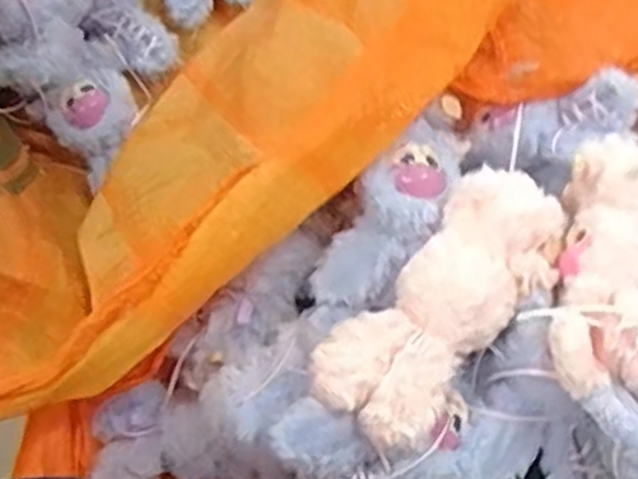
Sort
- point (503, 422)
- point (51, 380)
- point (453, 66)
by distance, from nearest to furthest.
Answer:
point (51, 380), point (503, 422), point (453, 66)

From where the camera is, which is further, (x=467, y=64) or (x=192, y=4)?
(x=192, y=4)

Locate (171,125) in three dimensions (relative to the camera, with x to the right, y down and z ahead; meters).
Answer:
(-0.140, -0.108, 0.741)

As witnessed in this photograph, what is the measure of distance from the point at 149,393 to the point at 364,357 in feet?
0.723

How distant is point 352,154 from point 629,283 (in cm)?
22.9

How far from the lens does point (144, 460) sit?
2.261ft

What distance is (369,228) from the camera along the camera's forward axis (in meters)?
0.652

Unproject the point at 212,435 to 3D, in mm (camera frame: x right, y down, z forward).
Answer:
(-94, 172, 688)

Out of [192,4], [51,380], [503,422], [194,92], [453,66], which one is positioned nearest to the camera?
[51,380]

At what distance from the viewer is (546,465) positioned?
0.618m

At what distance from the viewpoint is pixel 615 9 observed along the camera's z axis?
72.4 centimetres

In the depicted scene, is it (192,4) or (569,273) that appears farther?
(192,4)

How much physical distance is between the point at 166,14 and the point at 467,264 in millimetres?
520

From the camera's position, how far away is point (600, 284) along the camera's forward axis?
57.8cm

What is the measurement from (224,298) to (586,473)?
329 mm

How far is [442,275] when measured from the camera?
599 millimetres

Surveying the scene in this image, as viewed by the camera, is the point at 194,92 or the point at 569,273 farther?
the point at 194,92

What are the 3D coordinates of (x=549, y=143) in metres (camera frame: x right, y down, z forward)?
(0.209, -0.087, 0.706)

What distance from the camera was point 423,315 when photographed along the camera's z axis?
23.72 inches

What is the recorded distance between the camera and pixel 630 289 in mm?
563

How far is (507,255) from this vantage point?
60.0 cm

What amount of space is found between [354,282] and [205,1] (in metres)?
0.450

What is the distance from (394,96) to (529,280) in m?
0.183
